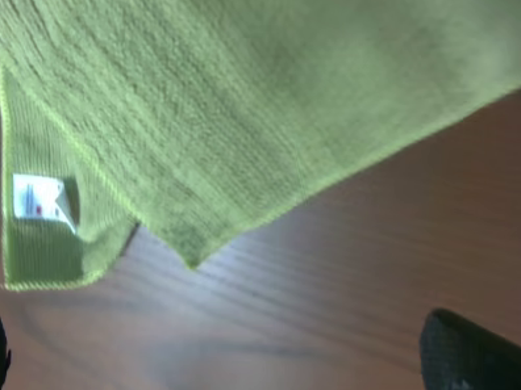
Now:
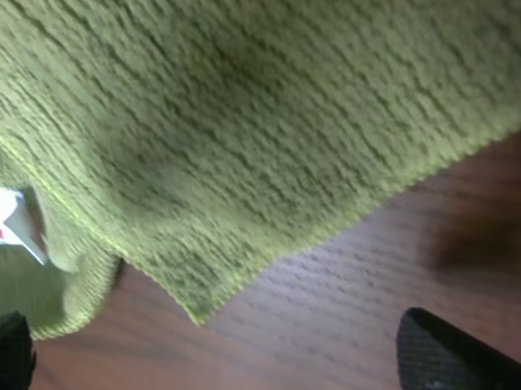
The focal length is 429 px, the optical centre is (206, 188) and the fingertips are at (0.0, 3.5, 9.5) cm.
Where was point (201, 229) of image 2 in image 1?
[198, 211]
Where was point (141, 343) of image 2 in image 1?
[130, 299]
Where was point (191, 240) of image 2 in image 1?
[190, 218]
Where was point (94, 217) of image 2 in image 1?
[134, 199]
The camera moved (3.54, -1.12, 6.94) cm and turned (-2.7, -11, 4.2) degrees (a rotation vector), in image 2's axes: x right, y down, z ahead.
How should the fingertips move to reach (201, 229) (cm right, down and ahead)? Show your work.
Same point in image 1: (198, 211)
Lens distortion: small
Corrected for the turn = (198, 211) rotated by (2.7, 11, -4.2) degrees = (282, 188)
Shift in x = 282 - 201 = 81 px
Pixels from centre = 282 - 206 = 76 px
Depth = (focal length * move right - pixels from centre * move ahead) / shift = (429 * 3.54 - 76 * 6.94) / 81 = (1518.66 - 527.44) / 81 = 991.22 / 81 = 12.2 cm
Right of the camera = (x - centre x) * depth / focal length = (201 - 206) * 12.2 / 429 = -0.1 cm
Down from the camera = (y - centre y) * depth / focal length = (229 - 188) * 12.2 / 429 = 1.2 cm
Offset = (right, down, depth) - fingertips = (-0.1, 1.2, 12.2) - (0.0, 3.5, 9.5) = (-0.1, -2.3, 2.7) cm
Between the fingers? no
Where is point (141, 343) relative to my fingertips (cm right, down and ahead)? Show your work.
Same point in image 1: (130, 299)
Lens distortion: small
Corrected for the turn = (130, 299) rotated by (2.7, 11, -4.2) degrees = (221, 278)
Shift in x = 221 - 141 = 80 px
Pixels from centre = 221 - 206 = 15 px
Depth = (focal length * move right - pixels from centre * move ahead) / shift = (429 * 3.54 - 15 * 6.94) / 80 = (1518.66 - 104.1) / 80 = 1414.56 / 80 = 17.7 cm
Right of the camera = (x - centre x) * depth / focal length = (141 - 206) * 17.7 / 429 = -2.7 cm
Down from the camera = (y - centre y) * depth / focal length = (343 - 188) * 17.7 / 429 = 6.4 cm
Offset = (right, down, depth) - fingertips = (-2.7, 6.4, 17.7) - (0.0, 3.5, 9.5) = (-2.7, 2.9, 8.2) cm
Between the fingers? no
